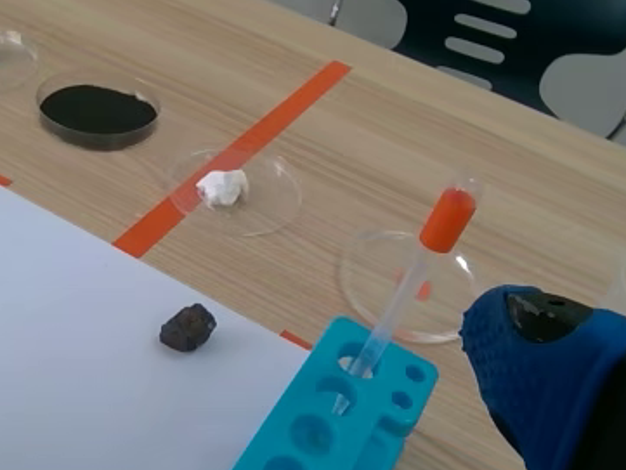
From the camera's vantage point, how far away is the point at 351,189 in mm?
499

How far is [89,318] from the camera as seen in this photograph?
35.7 centimetres

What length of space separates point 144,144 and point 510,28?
3.086 ft

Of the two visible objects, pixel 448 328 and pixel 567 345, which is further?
pixel 448 328

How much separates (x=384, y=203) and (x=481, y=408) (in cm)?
17.3

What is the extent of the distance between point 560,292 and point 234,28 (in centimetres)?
37.9

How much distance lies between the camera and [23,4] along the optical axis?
599mm

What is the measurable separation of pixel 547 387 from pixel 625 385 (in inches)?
0.54

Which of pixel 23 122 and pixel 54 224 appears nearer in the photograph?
pixel 54 224

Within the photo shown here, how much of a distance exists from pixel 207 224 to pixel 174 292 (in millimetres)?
65

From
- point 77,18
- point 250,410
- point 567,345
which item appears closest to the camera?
point 567,345

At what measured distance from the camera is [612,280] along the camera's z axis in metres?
0.488

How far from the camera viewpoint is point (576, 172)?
58.4 centimetres

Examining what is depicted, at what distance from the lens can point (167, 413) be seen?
12.77 inches

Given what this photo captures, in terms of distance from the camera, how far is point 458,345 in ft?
1.330

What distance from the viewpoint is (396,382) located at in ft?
0.917

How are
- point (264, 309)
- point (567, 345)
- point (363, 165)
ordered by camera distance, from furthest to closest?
point (363, 165), point (264, 309), point (567, 345)

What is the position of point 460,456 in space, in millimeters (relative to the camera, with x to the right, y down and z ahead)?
(75, 114, 347)

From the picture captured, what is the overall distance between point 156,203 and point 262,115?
0.471 ft

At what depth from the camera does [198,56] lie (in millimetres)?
594

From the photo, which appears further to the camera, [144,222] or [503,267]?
[503,267]

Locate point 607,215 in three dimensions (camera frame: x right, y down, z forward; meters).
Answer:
(0.227, -0.014, 0.547)

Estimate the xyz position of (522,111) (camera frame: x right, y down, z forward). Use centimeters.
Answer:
(18.9, -11.1, 64.4)
